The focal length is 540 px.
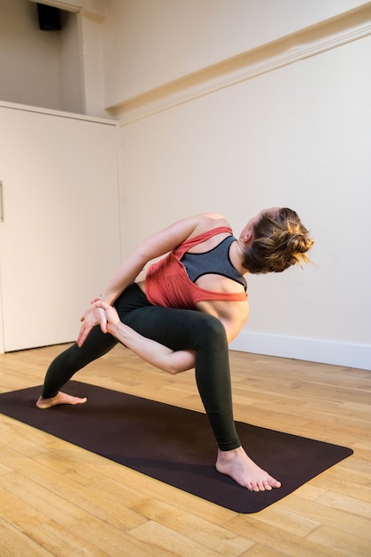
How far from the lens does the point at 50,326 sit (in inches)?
165

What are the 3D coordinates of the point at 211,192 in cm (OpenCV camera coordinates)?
(19, -62, 386)

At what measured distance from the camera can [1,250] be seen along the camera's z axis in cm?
392

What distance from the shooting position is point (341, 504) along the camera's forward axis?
1.42 meters

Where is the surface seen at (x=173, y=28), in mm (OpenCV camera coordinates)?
(-86, -1856, 3986)

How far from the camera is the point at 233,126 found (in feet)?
12.0

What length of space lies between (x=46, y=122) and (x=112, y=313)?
106 inches

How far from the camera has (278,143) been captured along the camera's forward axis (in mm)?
3412

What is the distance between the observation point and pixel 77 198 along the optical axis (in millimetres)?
4324

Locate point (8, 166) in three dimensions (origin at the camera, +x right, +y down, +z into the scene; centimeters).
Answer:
(-131, -83, 396)

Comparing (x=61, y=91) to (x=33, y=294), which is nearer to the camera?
(x=33, y=294)

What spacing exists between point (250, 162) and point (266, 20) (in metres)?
0.87

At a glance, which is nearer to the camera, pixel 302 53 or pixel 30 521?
pixel 30 521

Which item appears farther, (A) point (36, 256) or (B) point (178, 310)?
(A) point (36, 256)

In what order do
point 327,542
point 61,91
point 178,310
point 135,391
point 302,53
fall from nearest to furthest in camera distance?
point 327,542
point 178,310
point 135,391
point 302,53
point 61,91

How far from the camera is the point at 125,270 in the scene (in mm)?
1889

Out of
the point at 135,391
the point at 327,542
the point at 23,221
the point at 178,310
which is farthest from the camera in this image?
the point at 23,221

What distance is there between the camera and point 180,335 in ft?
5.56

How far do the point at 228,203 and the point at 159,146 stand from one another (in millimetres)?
873

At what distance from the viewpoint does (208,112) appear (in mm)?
3826

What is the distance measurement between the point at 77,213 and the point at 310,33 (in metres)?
2.19

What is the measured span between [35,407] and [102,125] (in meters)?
2.79

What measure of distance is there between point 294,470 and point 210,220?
0.85 m
